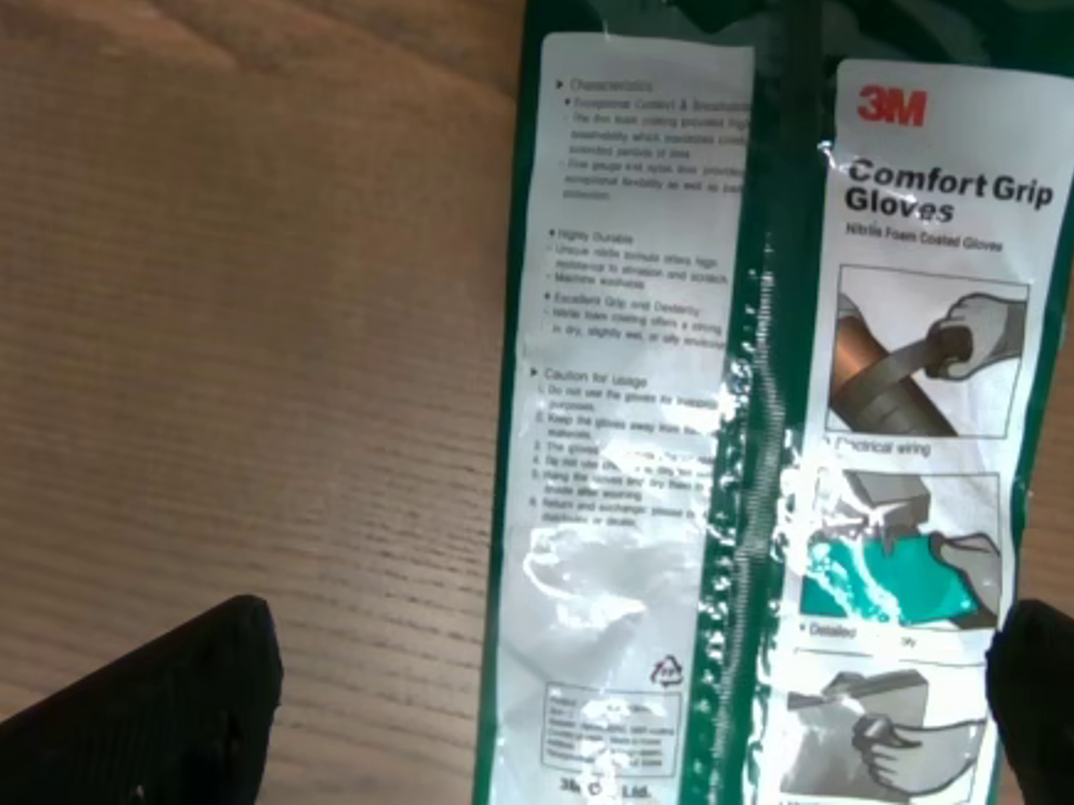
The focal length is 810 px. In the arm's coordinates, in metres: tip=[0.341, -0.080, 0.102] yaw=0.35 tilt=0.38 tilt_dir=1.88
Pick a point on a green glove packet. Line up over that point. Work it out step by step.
Green glove packet: pixel (919, 287)
Where the gripper would land: (618, 467)
Error right in the picture: about 0.071 m
Error up in the picture: about 0.045 m
Picture right, in the arm's axes = (cos(yaw), sin(yaw)) = (cos(0.35), sin(0.35)) = (0.939, 0.343)
Picture up, in the arm's axes = (-sin(yaw), cos(yaw)) = (-0.343, 0.939)
Move = error right * picture right + error up * picture up = 0.071 * (0.939, 0.343) + 0.045 * (-0.343, 0.939) = (0.051, 0.067) m
New position = tip + move = (0.341, -0.080) + (0.051, 0.067) = (0.392, -0.013) m
Length of the move = sqrt(0.051^2 + 0.067^2) = 0.084 m
Lined up before the move (within 0.02 m)? 0.084 >= 0.02, so no
